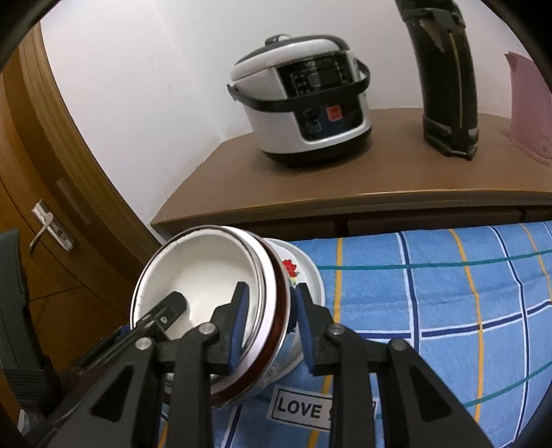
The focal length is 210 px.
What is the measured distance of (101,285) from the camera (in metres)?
0.433

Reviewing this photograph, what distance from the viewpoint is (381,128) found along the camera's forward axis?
35.4 cm

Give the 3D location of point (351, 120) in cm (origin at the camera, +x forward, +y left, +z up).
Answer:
(25.5, -11.7, 16.6)

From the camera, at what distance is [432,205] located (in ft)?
0.688

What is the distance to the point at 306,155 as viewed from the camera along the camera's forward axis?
0.955 ft

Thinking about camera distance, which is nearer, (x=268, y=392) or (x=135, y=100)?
(x=268, y=392)

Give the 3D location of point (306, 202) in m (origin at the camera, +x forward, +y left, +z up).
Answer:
(0.267, -0.048, 0.043)

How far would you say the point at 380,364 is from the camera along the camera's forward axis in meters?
0.061

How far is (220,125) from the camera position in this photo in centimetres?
60.8

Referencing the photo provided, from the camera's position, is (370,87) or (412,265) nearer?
(412,265)

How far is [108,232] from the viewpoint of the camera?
31.9 cm

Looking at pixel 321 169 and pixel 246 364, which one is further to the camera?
pixel 321 169

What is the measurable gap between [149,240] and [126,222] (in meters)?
0.067

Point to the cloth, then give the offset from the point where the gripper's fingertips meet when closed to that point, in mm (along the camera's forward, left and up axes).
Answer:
(300, 410), offset (9, -26, -119)

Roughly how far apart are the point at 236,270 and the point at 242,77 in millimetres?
264

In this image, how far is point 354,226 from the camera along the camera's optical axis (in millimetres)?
276

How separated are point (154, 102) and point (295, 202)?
0.433m

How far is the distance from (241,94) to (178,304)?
0.284m
